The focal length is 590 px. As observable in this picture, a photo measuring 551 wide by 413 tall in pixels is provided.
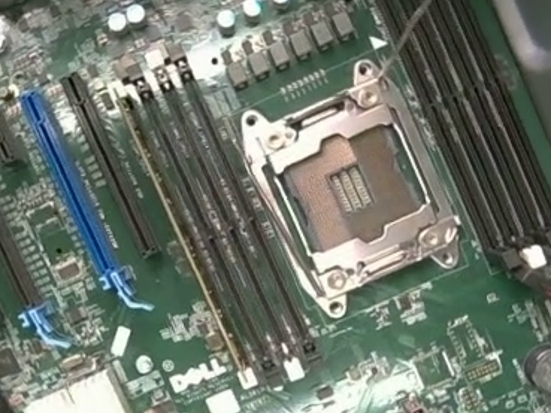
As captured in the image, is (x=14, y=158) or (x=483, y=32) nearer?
(x=14, y=158)

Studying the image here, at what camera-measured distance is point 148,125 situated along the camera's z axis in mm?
269

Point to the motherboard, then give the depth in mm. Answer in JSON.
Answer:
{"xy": [182, 261], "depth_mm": 269}

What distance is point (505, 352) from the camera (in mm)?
280

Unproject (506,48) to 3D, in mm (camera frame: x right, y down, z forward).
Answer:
(104, -71, 284)

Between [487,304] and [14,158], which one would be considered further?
[487,304]

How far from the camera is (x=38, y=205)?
266mm

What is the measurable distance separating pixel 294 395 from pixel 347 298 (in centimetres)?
5.2

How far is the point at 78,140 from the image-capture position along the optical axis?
0.877ft

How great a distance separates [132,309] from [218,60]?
12.2 centimetres

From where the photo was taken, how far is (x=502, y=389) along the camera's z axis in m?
0.280

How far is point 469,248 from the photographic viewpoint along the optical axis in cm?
28.0

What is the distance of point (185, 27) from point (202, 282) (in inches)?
4.60

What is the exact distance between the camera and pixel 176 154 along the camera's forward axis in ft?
0.872

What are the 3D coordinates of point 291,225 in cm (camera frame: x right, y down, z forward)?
(0.7, 0.9, 27.2)

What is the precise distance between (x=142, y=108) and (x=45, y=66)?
5.0 cm

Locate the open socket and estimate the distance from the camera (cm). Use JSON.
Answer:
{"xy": [356, 194], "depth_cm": 27.4}

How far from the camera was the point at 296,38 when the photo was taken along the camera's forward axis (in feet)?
0.885
